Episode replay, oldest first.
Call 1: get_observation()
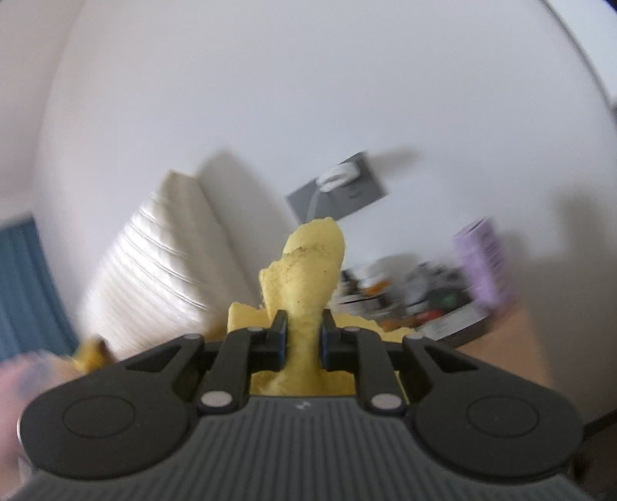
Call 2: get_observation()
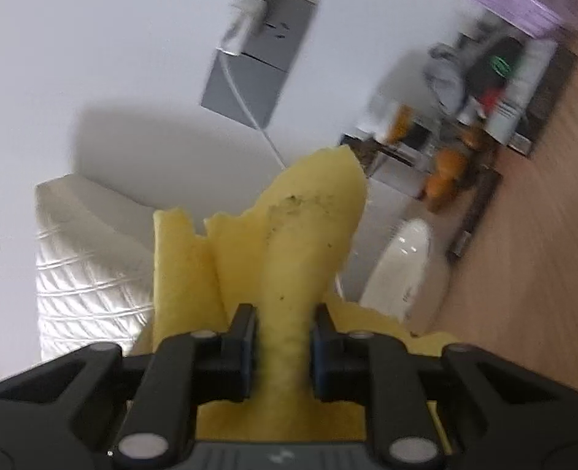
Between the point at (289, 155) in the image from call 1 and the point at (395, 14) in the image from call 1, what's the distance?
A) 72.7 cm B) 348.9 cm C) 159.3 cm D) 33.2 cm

D

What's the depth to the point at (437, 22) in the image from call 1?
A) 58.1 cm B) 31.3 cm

B

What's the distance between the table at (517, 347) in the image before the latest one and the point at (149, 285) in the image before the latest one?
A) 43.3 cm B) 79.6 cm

B

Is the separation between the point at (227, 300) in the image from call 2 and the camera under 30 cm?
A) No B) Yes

B

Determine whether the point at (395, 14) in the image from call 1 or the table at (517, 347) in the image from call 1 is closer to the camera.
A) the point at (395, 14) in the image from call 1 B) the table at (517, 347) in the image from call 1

B

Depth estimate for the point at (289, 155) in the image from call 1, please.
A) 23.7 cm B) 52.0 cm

B

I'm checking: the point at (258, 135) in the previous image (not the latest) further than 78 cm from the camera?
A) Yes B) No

B

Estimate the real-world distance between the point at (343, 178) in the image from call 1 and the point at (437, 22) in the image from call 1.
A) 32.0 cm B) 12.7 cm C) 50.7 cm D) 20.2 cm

A

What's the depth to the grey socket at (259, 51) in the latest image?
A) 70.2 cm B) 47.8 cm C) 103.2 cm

B

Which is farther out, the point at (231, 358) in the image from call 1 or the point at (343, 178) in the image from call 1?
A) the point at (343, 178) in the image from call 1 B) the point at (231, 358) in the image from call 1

A

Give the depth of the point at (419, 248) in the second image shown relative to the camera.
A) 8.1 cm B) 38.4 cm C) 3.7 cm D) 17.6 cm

B

